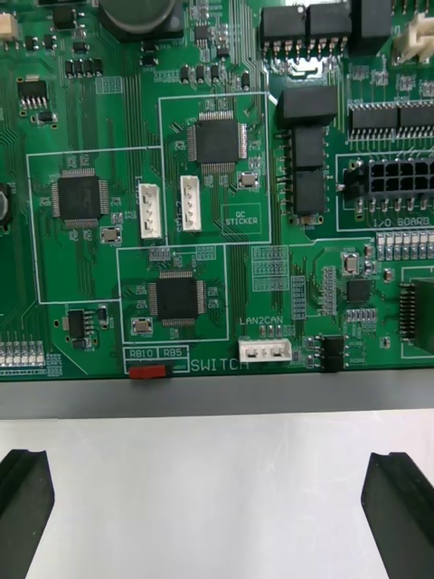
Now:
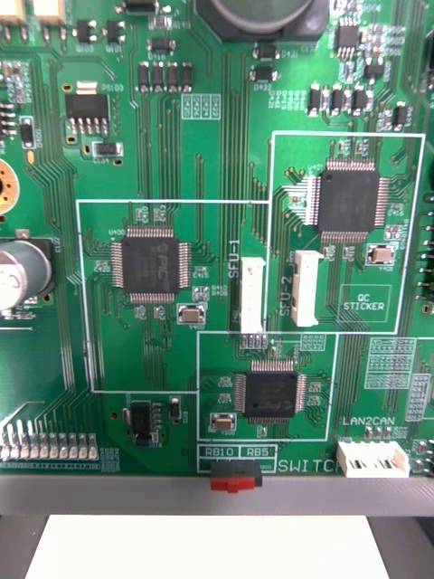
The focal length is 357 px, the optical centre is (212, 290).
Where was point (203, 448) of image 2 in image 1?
[128, 350]
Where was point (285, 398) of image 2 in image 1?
[188, 300]
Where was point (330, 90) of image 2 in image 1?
[195, 67]
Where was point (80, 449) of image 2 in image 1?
[30, 355]
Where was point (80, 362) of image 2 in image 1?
[30, 278]
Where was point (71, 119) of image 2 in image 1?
[22, 99]
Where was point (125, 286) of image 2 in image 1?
[61, 214]
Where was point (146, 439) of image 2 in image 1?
[82, 343]
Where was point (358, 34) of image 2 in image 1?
[208, 31]
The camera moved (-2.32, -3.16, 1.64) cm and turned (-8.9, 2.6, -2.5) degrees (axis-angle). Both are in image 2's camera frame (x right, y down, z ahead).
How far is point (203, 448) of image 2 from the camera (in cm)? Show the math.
Same point in image 1: (128, 350)
Lens distortion: small
With the camera's turn undone = (128, 350) rotated by (8.9, -2.6, 2.5) degrees = (111, 290)
Disparity in y = 290 - 448 = -158 px
Pixels from centre = 290 - 290 = 0 px
Depth = (focal length × move down - pixels from centre × move ahead) / disparity = (357 × (-3.16) - 0 × 1.64) / (-158) = (-1128.12 - 0) / (-158) = -1128.12 / (-158) = 7.1 cm
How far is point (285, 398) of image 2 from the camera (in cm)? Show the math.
Same point in image 1: (188, 300)
Lens distortion: small
With the camera's turn undone = (188, 300) rotated by (8.9, -2.6, 2.5) degrees = (172, 243)
Disparity in y = 243 - 398 = -155 px
Pixels from centre = 243 - 290 = -47 px
Depth = (focal length × move down - pixels from centre × move ahead) / disparity = (357 × (-3.16) - (-47) × 1.64) / (-155) = (-1128.12 - (-77.08)) / (-155) = -1051.04 / (-155) = 6.8 cm
